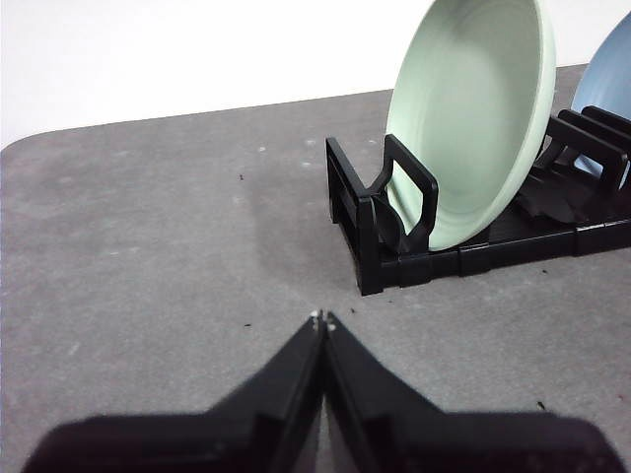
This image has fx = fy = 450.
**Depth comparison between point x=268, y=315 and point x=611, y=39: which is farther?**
point x=611, y=39

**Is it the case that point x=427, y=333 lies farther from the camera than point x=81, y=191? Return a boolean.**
false

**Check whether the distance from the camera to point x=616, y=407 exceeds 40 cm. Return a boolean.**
false

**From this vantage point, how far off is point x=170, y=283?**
approximately 36.2 cm

